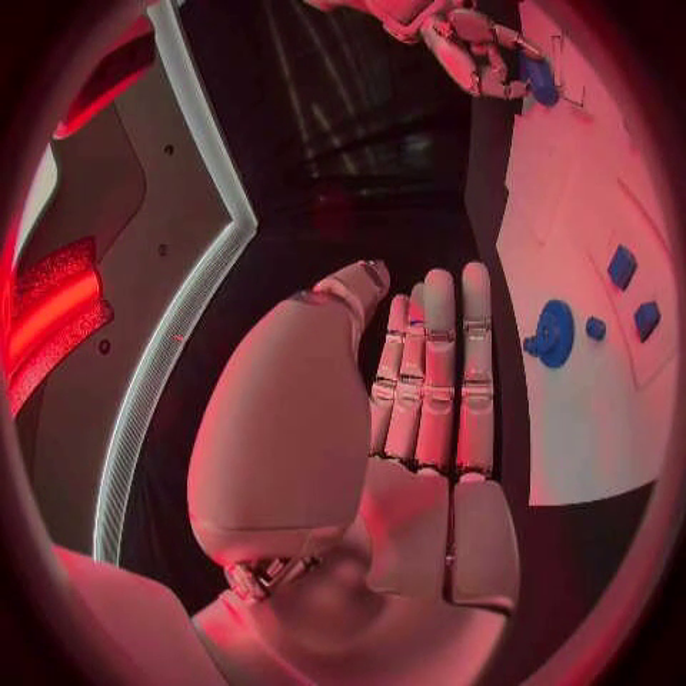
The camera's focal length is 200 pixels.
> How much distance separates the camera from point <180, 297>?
It's 1223 millimetres away.
